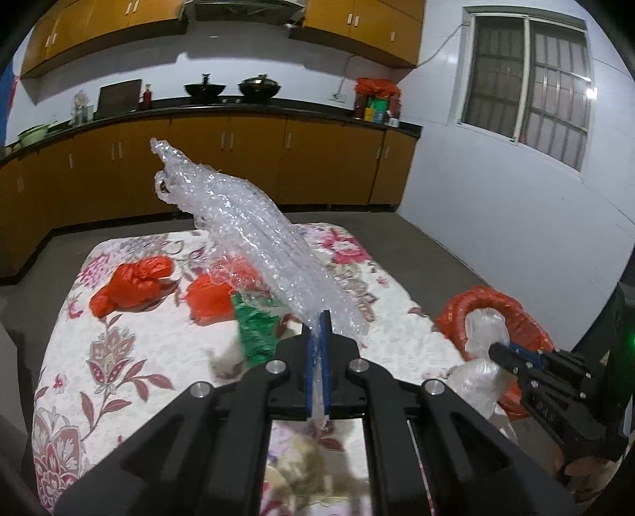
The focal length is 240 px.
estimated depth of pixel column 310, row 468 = 15 cm
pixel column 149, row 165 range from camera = 119 cm
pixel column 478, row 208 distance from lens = 142 cm
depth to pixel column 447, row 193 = 167 cm
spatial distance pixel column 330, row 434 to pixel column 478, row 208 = 176 cm
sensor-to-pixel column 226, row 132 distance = 130 cm
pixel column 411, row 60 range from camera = 154 cm
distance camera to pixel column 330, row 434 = 18 cm
